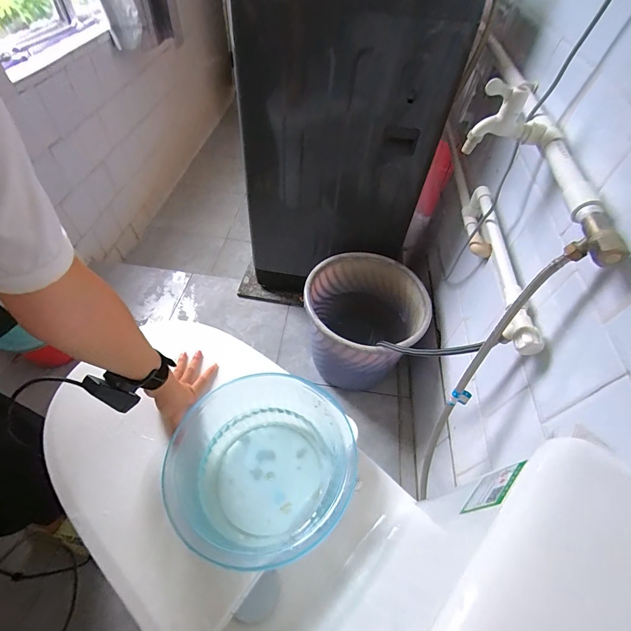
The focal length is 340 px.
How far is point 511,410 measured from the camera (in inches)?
21.86

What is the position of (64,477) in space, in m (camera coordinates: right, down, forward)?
(-0.361, 0.233, 0.493)

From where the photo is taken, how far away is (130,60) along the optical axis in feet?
4.465

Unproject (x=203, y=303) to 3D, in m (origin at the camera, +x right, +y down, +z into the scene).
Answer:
(-0.427, -0.044, 1.304)

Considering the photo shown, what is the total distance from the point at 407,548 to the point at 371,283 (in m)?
0.752

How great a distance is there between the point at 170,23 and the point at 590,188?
1752mm

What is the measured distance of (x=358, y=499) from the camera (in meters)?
0.539

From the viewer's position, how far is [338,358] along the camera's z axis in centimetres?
91.9

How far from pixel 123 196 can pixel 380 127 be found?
1208mm

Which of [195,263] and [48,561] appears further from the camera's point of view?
[195,263]

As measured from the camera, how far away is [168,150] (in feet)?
5.754

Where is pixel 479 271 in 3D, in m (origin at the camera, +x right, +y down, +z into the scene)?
(0.364, -0.097, 0.759)

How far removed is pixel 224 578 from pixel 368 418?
2.235ft

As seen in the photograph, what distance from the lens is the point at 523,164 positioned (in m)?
0.583

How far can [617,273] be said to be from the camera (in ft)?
1.280

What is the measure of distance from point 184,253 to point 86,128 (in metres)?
0.632

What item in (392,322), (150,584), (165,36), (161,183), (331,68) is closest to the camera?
(150,584)

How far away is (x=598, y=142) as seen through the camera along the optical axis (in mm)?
451

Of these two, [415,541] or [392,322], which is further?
[392,322]

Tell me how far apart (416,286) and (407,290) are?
0.039 metres

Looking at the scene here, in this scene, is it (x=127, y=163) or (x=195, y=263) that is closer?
(x=127, y=163)

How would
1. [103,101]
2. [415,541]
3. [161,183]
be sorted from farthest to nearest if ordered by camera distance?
[161,183]
[103,101]
[415,541]

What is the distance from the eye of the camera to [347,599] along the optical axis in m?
0.443
